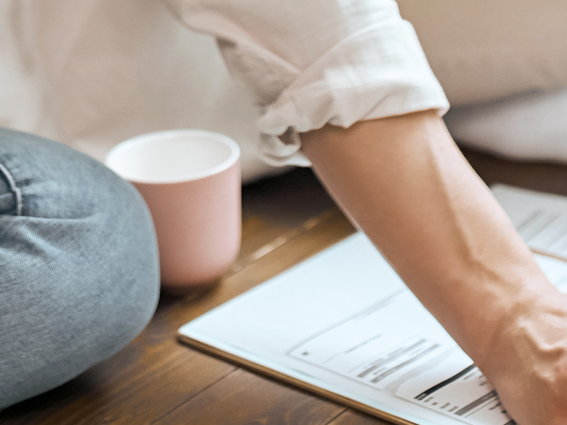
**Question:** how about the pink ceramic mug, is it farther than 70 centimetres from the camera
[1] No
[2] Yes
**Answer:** 2

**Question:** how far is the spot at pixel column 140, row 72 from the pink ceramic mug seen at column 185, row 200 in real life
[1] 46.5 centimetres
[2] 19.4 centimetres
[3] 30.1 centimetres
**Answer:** 2

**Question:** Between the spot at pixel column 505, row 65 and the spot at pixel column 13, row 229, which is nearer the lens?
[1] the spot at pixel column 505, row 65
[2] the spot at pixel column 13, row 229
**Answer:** 2

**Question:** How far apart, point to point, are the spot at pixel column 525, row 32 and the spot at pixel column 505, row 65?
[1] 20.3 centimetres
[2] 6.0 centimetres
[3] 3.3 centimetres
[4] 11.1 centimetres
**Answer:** 3

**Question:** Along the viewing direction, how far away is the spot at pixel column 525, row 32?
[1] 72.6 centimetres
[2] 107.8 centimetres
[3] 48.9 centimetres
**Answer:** 2

